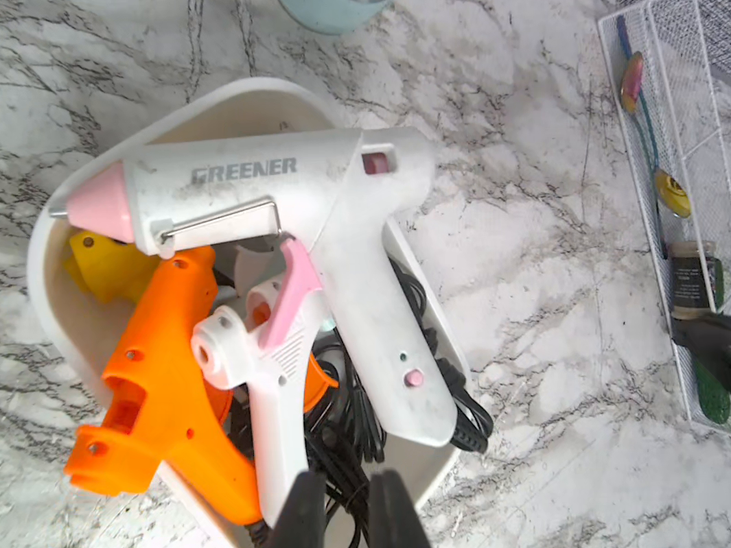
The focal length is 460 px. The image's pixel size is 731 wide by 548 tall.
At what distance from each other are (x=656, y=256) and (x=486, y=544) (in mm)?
328

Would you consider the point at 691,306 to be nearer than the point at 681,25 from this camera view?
No

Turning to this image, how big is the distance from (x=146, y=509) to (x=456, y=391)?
0.185 meters

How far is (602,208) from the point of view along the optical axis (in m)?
0.464

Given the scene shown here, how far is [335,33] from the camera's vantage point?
0.943 feet

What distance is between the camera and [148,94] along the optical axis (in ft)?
0.804

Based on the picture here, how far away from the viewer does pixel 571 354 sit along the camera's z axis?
0.453 m

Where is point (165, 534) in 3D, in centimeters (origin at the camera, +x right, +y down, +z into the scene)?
(-11.6, 14.0, 27.2)

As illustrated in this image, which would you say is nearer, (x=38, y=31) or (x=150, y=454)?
(x=150, y=454)

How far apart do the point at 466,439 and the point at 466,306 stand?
0.531 ft

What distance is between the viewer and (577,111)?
0.435m

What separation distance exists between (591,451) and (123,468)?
0.447 m

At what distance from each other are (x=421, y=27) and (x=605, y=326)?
0.326 m

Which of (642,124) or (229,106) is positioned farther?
(642,124)

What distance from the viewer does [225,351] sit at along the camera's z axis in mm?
187

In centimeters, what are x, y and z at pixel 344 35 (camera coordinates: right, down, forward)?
(-1.4, -15.4, 30.4)

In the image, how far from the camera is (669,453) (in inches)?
21.85

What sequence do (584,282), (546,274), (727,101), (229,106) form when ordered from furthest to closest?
(727,101) → (584,282) → (546,274) → (229,106)

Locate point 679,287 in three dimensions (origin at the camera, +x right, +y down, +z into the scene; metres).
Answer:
(0.329, 0.010, 0.507)

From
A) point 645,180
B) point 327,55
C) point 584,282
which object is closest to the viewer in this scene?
point 327,55

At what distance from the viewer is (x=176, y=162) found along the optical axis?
0.170 m

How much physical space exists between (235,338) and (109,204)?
0.069 metres

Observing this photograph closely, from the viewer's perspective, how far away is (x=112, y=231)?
0.560 ft
